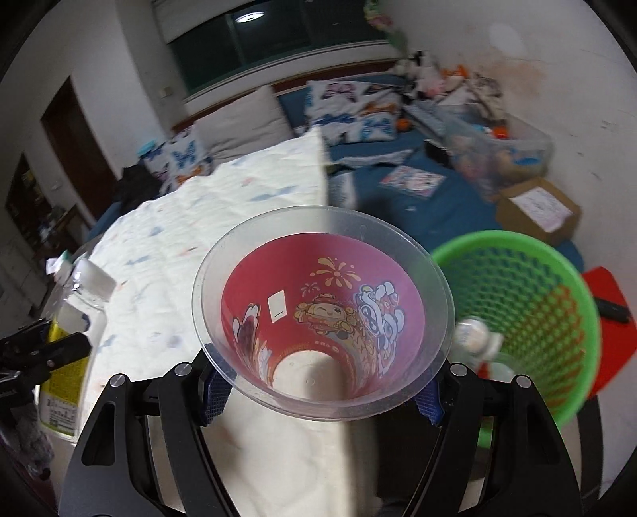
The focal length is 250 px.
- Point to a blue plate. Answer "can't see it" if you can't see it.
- can't see it
- red cartoon-printed plastic cup visible?
- yes
- What is the distance between the camera and the spot at pixel 413,252? (Unit: cm) Don't use digits.
- ten centimetres
- Find the depth of the spot at pixel 349,104. (Unit: cm) Don't use digits.
- one hundred twenty-five centimetres
